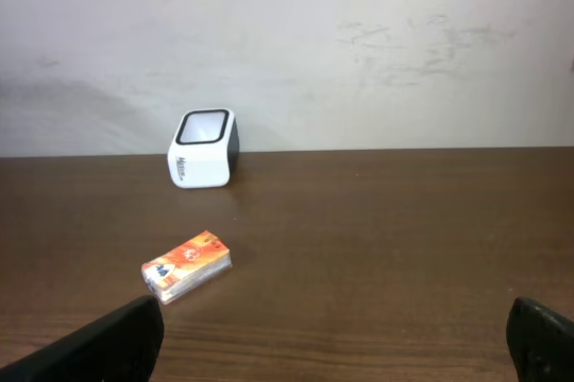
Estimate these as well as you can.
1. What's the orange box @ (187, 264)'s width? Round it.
5 cm
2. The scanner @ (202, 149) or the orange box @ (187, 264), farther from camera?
The scanner
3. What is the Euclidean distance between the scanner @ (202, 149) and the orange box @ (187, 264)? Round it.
22 cm
